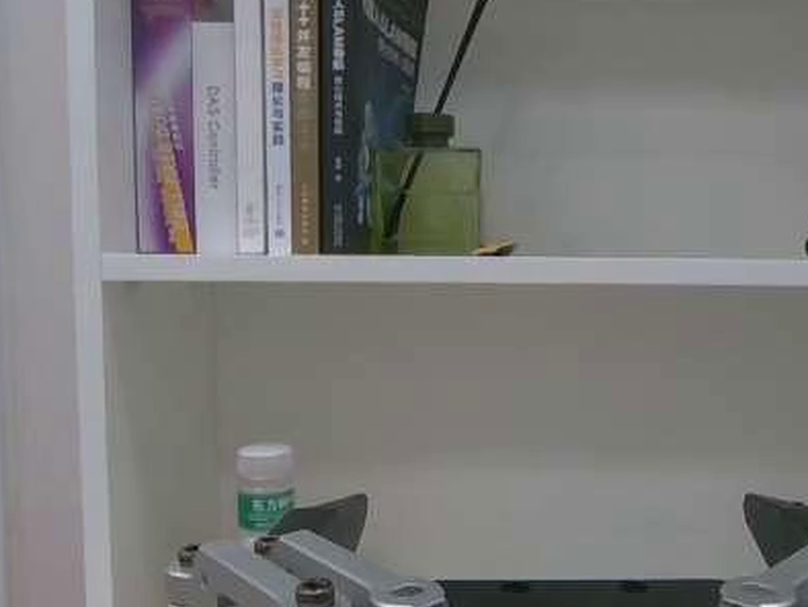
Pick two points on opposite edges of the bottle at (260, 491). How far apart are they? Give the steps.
Physical span: about 3.9 cm
Endpoints: (239, 492), (295, 490)
Apparent span = sqrt((295 - 239)^2 + (492 - 490)^2) = 56 px
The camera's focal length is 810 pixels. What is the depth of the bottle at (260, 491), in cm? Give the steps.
Depth = focal length * physical span / apparent span = 810 * 3.9 / 56 = 56.4 cm
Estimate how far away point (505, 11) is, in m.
0.771
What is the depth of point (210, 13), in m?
0.601
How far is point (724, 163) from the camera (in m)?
0.797
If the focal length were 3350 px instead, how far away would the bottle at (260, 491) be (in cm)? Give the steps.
Depth = focal length * physical span / apparent span = 3350 * 3.9 / 56 = 233.3 cm
